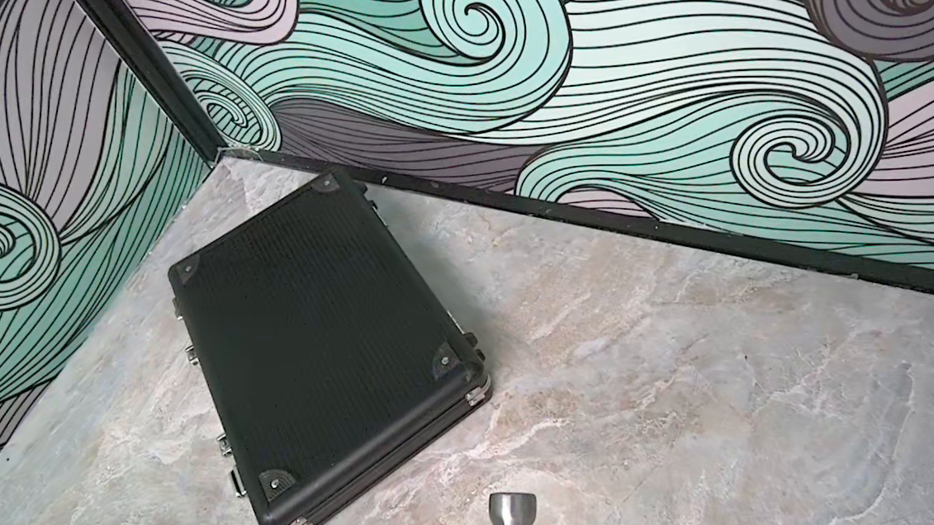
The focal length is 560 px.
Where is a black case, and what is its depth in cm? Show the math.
Position in the image: (343, 368)
Edge pixels: (219, 414), (415, 270)
Size in the image = sqrt((415 - 219)^2 + (414 - 270)^2) = 243 px
Actual size: about 20.5 cm
Distance = focal length * actual size / size in the image = 560 * 20.5 / 243 = 47.2 cm
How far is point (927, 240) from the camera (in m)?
0.513
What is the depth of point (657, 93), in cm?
49.4
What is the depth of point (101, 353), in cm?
60.7
